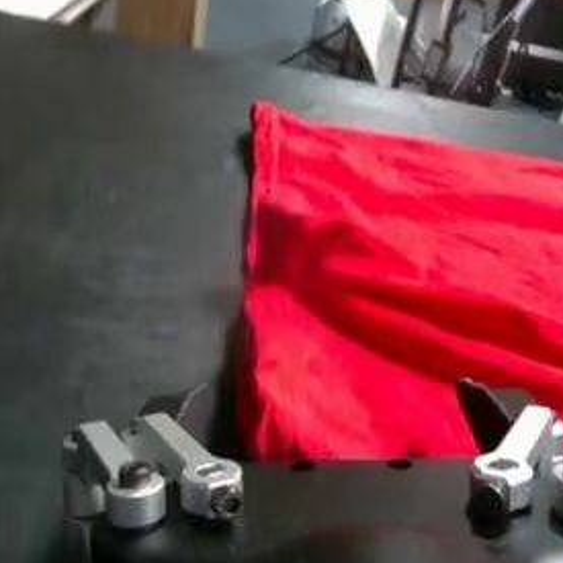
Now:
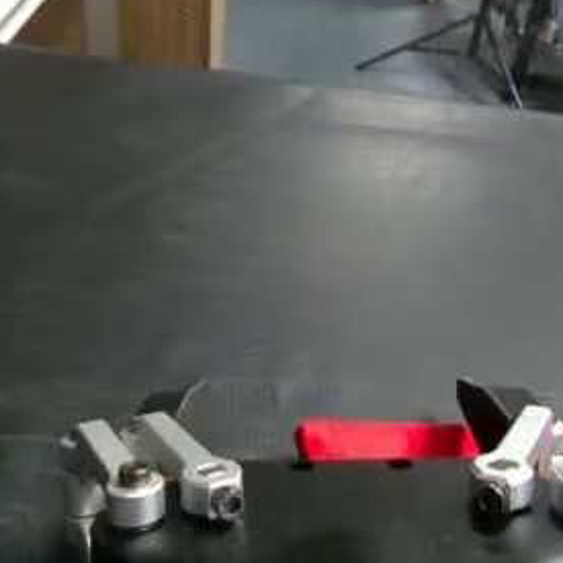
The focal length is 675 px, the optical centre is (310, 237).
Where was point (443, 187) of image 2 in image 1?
[335, 113]
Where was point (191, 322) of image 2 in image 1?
[172, 139]
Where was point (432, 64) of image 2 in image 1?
hidden
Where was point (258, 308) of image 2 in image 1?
[212, 139]
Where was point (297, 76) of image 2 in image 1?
hidden
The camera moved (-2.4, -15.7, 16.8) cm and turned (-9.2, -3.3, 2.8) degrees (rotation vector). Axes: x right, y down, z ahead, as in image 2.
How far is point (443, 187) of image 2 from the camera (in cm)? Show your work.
Same point in image 1: (335, 113)
Lens distortion: small
With the camera's turn undone = (335, 113) rotated by (9.2, 3.3, -2.8) degrees = (367, -6)
Shift in y = -6 - 187 = -193 px
Pixels from centre = -6 - 237 = -243 px
Depth = (focal length * move down - pixels from centre * move ahead) / shift = (675 * (-15.7) - (-243) * 16.8) / (-193) = (-10597.5 - (-4082.4)) / (-193) = -6515.1 / (-193) = 33.8 cm
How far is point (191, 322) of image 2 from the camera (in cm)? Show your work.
Same point in image 1: (172, 139)
Lens distortion: small
With the camera's turn undone = (172, 139) rotated by (9.2, 3.3, -2.8) degrees = (200, 33)
Shift in y = 33 - 322 = -289 px
Pixels from centre = 33 - 237 = -204 px
Depth = (focal length * move down - pixels from centre * move ahead) / shift = (675 * (-15.7) - (-204) * 16.8) / (-289) = (-10597.5 - (-3427.2)) / (-289) = -7170.3 / (-289) = 24.8 cm
